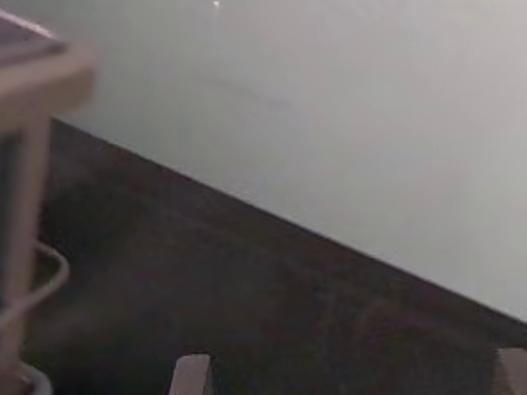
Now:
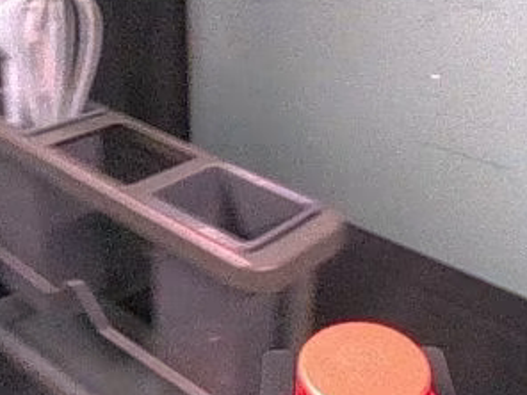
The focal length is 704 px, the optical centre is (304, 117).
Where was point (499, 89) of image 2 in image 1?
[283, 23]
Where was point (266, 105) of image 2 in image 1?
hidden
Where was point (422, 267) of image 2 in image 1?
[193, 192]
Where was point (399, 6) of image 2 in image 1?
out of view
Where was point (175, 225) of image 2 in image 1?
out of view
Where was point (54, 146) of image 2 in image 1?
out of view
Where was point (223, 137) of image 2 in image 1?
out of view
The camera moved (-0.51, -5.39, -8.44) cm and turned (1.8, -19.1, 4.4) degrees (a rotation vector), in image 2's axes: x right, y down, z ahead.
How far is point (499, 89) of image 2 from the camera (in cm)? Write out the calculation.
Same point in image 1: (283, 23)
Lens distortion: small
Corrected for the turn = (283, 23) rotated by (-1.8, 19.1, -4.4) degrees = (517, 34)
Shift in y = 34 − 89 = -55 px
Pixels from centre = 34 − 117 = -83 px
Depth = (focal length × move down − pixels from centre × move ahead) ÷ shift = (704 × (-5.39) − (-83) × (-8.44)) ÷ (-55) = (-3794.56 − 700.52) ÷ (-55) = -4495.08 ÷ (-55) = 81.7 cm
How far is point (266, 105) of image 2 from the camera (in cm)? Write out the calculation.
Same point in image 1: hidden, so can't triangulate
Depth ≈ 104.2 cm
